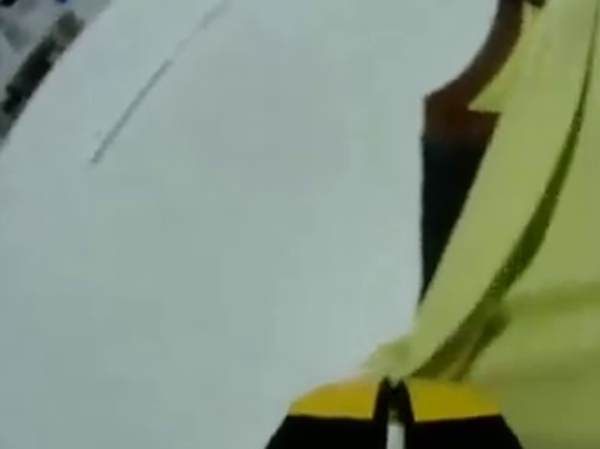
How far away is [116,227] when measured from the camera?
0.274m

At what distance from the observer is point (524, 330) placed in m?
0.120

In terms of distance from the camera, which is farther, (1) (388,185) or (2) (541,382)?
(1) (388,185)

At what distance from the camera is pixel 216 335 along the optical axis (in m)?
0.190

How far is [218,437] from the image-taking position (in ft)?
0.547

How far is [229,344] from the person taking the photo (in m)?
0.184

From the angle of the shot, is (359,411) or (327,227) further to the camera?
(327,227)

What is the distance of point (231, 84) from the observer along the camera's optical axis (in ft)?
0.913

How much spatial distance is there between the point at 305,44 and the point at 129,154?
175mm

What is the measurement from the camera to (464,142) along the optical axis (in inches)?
6.27

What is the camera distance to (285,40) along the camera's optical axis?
272mm

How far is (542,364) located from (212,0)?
457 millimetres

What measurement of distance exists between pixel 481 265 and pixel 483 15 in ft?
0.553

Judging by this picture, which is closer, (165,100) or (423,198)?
(423,198)

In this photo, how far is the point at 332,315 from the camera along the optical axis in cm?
16.4

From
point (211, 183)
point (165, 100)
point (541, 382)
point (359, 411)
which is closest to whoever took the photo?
point (359, 411)

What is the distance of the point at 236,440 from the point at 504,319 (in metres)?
0.133

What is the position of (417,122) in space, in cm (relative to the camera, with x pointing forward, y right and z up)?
(18.5, 5.9, 5.3)

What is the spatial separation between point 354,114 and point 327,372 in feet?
0.443

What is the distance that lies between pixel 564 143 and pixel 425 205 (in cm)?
7.1

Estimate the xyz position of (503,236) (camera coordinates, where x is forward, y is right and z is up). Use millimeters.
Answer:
(132, 77, -5)

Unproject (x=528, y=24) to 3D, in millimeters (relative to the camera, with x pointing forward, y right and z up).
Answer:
(174, 128, 120)

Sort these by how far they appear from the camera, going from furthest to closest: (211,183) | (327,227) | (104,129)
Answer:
(104,129)
(211,183)
(327,227)
